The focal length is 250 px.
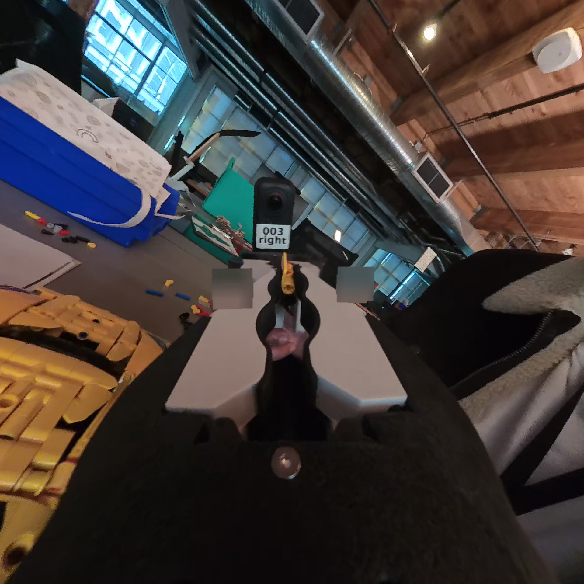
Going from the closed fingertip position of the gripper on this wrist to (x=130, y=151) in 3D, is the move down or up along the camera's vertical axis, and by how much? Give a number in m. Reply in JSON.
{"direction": "up", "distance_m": 0.261}

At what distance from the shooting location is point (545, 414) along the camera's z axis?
0.784 ft

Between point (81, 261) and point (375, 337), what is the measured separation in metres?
0.381

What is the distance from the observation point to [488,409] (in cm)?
26.5

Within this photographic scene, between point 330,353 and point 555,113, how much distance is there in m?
4.109

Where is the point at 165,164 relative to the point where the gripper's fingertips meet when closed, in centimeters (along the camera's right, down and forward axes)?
(-27.5, -26.3, 38.2)

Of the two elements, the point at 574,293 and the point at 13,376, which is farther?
the point at 574,293

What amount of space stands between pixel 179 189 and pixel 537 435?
1.534m

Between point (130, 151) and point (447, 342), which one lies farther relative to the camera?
point (130, 151)

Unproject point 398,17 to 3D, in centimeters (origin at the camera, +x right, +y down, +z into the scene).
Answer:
(117.3, -303.8, 271.2)

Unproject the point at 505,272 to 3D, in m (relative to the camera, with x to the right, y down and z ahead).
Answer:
(0.291, -0.026, 0.334)

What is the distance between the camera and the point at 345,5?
2.983m

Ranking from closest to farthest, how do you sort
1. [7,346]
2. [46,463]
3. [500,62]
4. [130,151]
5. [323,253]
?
[46,463], [7,346], [130,151], [323,253], [500,62]

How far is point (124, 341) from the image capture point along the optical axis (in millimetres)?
198

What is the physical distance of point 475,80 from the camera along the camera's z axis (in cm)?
236.0

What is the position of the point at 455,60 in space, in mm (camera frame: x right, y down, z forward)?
(1827, -2585, 2739)

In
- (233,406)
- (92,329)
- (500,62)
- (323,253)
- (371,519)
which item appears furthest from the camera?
(500,62)

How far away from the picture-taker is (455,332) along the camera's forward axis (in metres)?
0.327

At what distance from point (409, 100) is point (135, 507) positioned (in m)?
4.705

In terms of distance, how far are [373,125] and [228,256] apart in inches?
136.41

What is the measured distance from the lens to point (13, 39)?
795 millimetres

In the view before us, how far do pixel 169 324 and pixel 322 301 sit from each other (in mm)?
283

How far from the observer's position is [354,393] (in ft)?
0.219

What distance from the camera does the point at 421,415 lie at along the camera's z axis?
0.205ft

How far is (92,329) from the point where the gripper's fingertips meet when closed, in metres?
0.163

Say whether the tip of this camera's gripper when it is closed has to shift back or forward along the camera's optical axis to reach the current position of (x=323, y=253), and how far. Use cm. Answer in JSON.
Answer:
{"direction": "forward", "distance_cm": 122.3}
